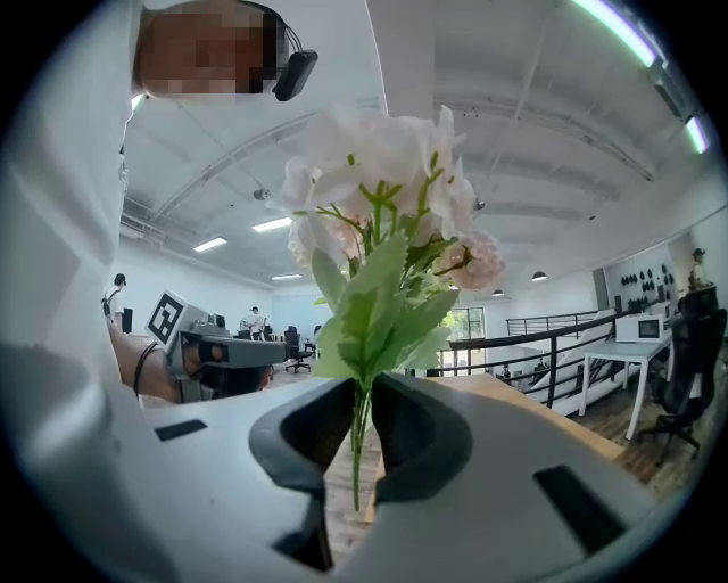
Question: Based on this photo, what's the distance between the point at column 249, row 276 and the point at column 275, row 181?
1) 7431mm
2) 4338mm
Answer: 2

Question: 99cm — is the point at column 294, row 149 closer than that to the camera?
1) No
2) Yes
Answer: 1

